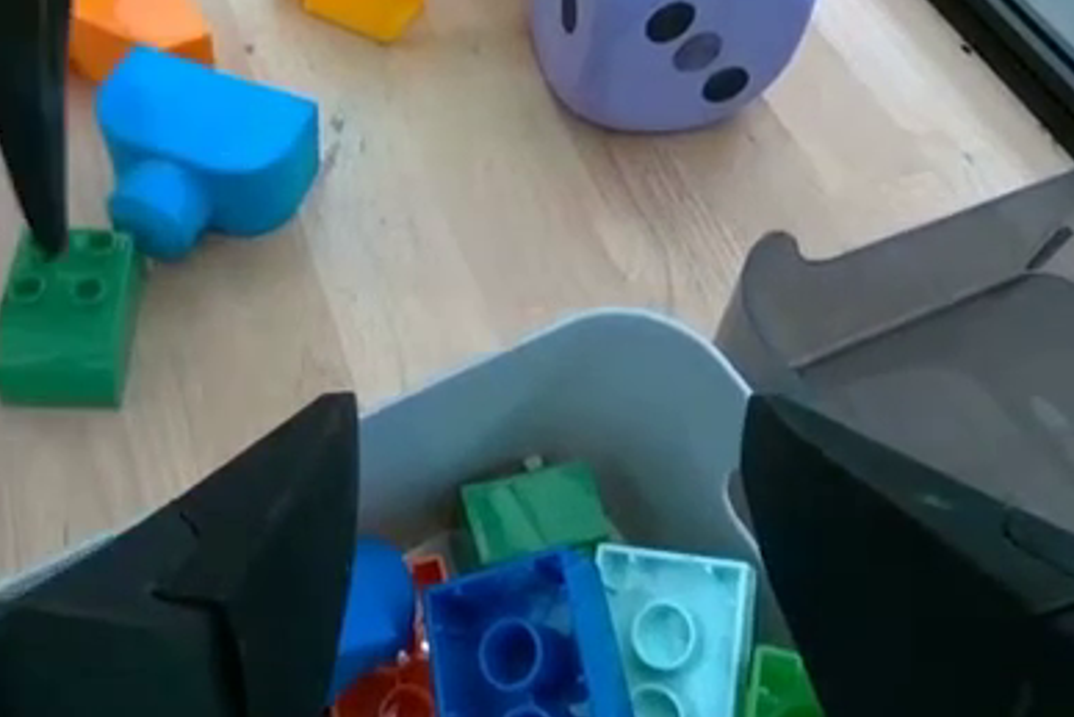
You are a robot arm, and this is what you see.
### Suppose a leash fixed at the camera lets a toy go as far as the blue block located at (527, 665) at most. Could the toy get to the orange block located at (131, 1)?
no

### Turn this photo 90° to the right: does the blue block located at (527, 665) end up above or below the orange block located at (131, 1)?
below

### With fake shallow focus locked on the nearest part of the scene, which of the orange block located at (131, 1) or the blue block located at (527, 665) would look crisper?
the blue block

### With left and right reversed by mistake, which of the blue block located at (527, 665) or the orange block located at (131, 1) would be picked as 'the one on the left'?
the blue block

